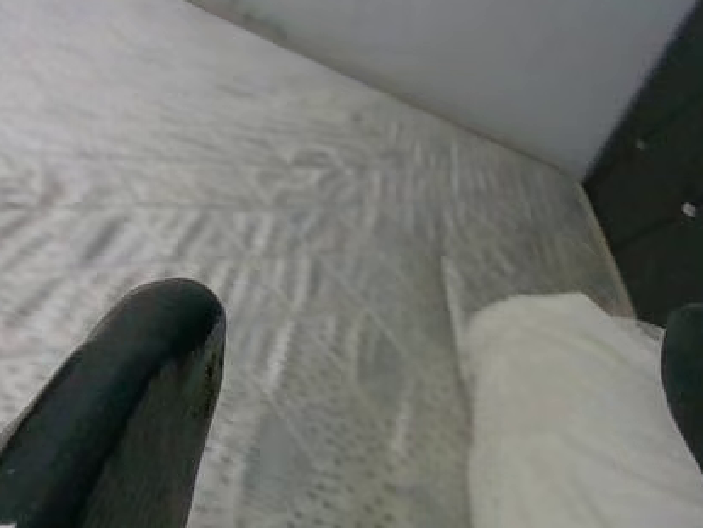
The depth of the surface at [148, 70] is 103.6 cm.
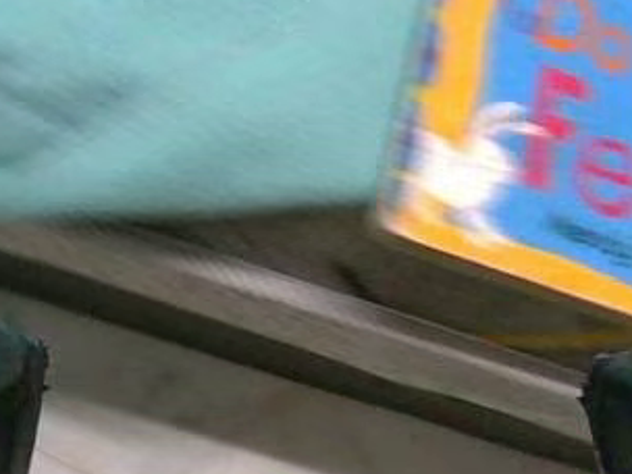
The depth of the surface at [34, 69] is 24.0 cm.
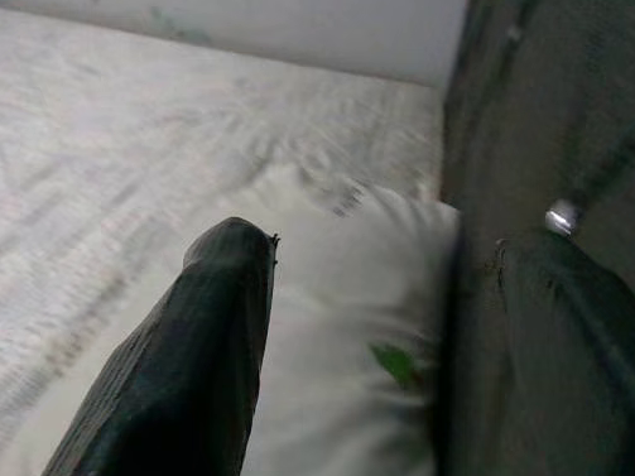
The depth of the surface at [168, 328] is 6.7 cm.
